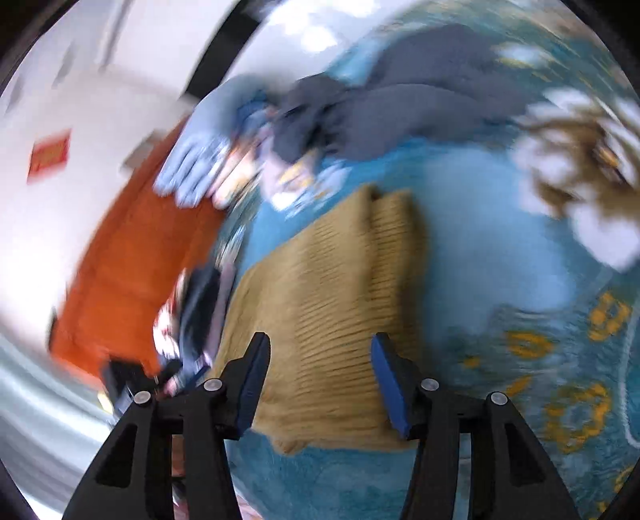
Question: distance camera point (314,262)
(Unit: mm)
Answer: Approx. 195 mm.

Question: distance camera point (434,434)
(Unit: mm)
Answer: Approx. 52 mm.

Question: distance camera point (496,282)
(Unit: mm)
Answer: Approx. 120 mm.

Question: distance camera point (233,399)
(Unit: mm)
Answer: Approx. 71 mm.

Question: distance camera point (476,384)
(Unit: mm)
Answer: Approx. 106 mm.

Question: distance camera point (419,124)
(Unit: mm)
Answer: Approx. 191 mm.

